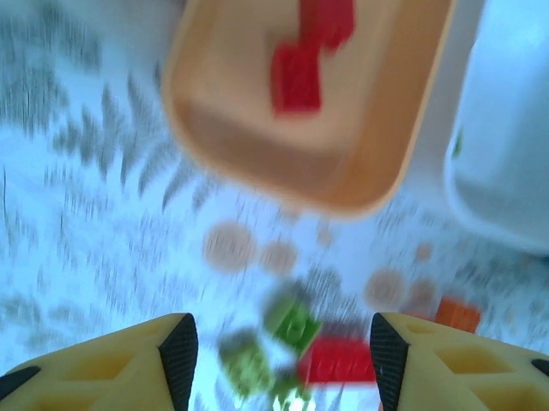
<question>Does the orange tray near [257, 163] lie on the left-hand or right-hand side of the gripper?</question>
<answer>Easy: left.</answer>
